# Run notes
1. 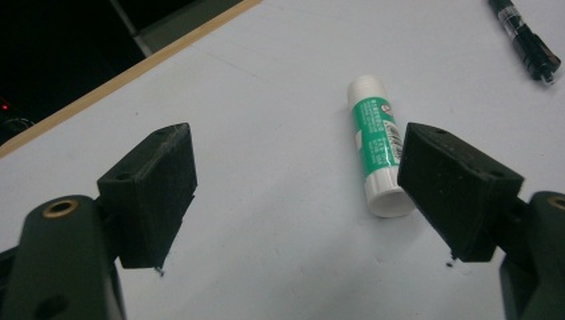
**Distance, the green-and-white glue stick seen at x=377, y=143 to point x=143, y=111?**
0.248 metres

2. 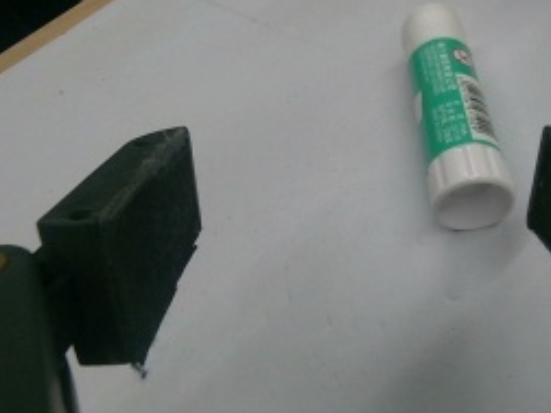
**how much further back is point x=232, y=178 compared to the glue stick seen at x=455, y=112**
0.060 metres

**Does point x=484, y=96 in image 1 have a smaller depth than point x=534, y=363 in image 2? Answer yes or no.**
no

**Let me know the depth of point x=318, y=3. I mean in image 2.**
0.270 metres

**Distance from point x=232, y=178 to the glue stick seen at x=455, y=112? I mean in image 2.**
0.099 metres

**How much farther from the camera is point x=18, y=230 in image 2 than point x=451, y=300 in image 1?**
0.118 metres

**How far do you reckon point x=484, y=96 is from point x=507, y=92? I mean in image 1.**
0.013 metres

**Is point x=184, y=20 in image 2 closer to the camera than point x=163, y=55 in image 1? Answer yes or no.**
yes

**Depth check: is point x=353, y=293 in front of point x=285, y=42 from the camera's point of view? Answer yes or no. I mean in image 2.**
yes

